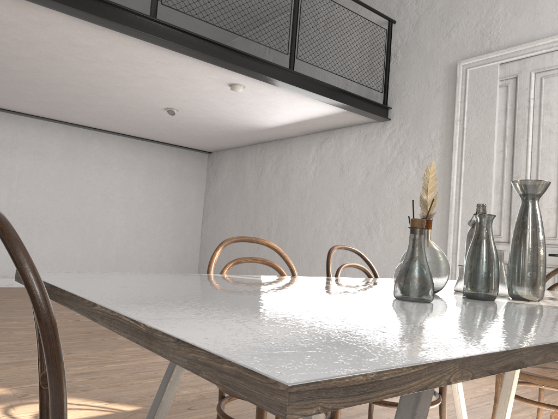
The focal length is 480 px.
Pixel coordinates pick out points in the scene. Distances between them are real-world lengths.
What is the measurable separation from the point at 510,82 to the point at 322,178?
2.58m

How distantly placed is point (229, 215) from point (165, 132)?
5.70 ft

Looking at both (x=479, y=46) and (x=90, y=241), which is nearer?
(x=479, y=46)

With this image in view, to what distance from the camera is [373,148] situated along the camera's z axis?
5845 millimetres

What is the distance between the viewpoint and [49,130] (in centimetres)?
718

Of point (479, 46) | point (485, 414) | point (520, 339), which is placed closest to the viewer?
point (520, 339)

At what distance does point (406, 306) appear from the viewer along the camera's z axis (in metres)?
1.10

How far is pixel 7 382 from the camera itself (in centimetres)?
273

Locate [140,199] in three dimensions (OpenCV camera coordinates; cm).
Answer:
(-232, -23, 808)

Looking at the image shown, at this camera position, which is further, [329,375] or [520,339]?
[520,339]

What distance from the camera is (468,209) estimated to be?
15.8 feet

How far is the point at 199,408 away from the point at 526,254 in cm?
183

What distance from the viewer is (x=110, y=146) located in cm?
776

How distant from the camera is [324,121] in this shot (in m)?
6.03

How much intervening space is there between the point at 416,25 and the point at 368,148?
1483 mm

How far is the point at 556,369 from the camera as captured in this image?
6.91 ft

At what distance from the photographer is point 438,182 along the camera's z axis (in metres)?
5.10

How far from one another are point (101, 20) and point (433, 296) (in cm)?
334

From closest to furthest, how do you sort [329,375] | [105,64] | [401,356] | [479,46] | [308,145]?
[329,375] → [401,356] → [105,64] → [479,46] → [308,145]

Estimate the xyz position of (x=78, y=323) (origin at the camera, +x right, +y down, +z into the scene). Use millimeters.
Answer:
(-1907, 1045, 4589)

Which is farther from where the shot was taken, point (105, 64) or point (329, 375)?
point (105, 64)

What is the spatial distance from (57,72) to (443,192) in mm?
4152

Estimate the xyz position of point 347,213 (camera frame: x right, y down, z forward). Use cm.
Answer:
(86, -1, 607)
